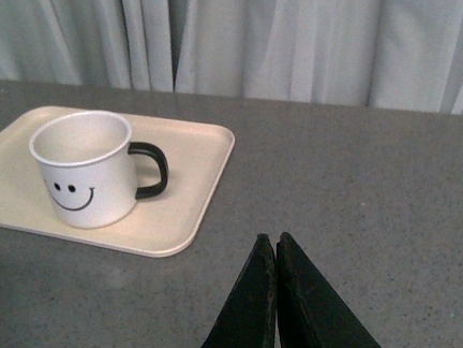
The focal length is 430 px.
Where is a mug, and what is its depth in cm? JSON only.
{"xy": [84, 149], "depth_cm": 46.5}
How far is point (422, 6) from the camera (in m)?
0.520
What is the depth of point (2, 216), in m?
0.447
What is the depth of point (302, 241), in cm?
41.4
